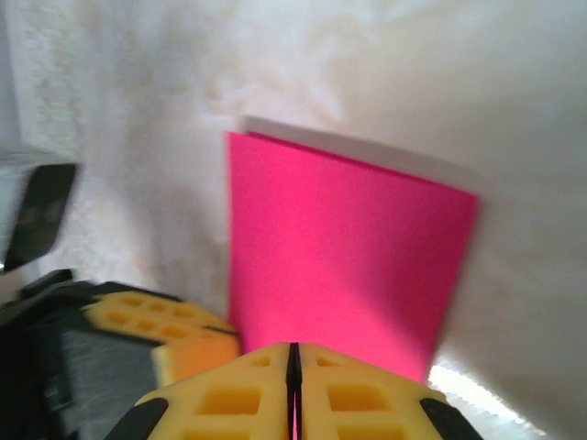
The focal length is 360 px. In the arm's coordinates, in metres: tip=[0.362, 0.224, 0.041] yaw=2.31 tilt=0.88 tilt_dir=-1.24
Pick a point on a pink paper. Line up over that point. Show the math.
Pink paper: pixel (347, 247)
Where the gripper would land: (364, 328)
Offset right in the image ≈ -0.006 m
Offset up in the image ≈ 0.024 m
Image right, in the arm's axes = (cos(yaw), sin(yaw)) = (cos(2.31), sin(2.31)) = (-0.674, 0.739)
Image up, in the arm's axes = (-sin(yaw), cos(yaw)) = (-0.739, -0.674)
Move = offset right × image right + offset up × image up = -0.006 × (-0.674, 0.739) + 0.024 × (-0.739, -0.674) = (-0.014, -0.021) m
Target = tip + move = (0.362, 0.224) + (-0.014, -0.021) = (0.348, 0.203) m
Length of the move = √((-0.014)² + (-0.021)²) = 0.025 m
Lined up to begin with (within 0.02 m)? 0.025 ≥ 0.02, so no
